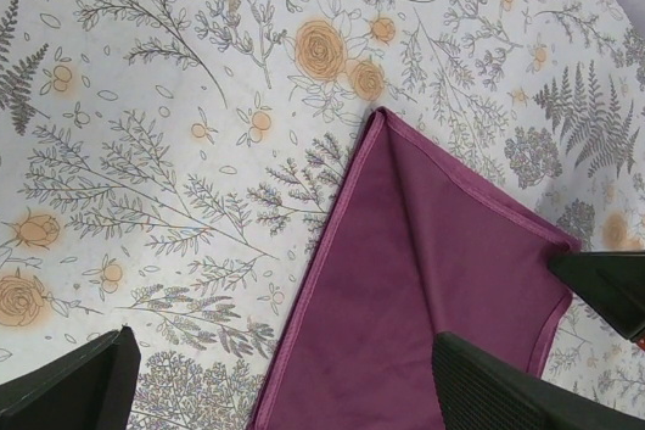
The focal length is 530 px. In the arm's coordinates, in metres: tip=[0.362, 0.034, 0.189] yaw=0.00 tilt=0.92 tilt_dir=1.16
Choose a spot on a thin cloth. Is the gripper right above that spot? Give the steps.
Thin cloth: pixel (435, 252)
Spot straight below the gripper: (141, 288)
Offset right in the image ≈ 0.221 m
Offset up in the image ≈ 0.021 m
Image right, in the arm's axes = (cos(yaw), sin(yaw)) = (cos(0.00), sin(0.00)) = (1.000, 0.000)
Image up, in the arm's axes = (-sin(yaw), cos(yaw)) = (0.000, 1.000)
Move = offset right · image right + offset up · image up = 0.221 · (1.000, 0.000) + 0.021 · (0.000, 1.000) = (0.221, 0.021) m
New position = tip + move = (0.362, 0.034) + (0.221, 0.021) = (0.583, 0.055) m
Distance to move = √(0.221² + 0.021²) = 0.222 m
Lined up (within 0.02 m)? 0.222 ≥ 0.02, so no
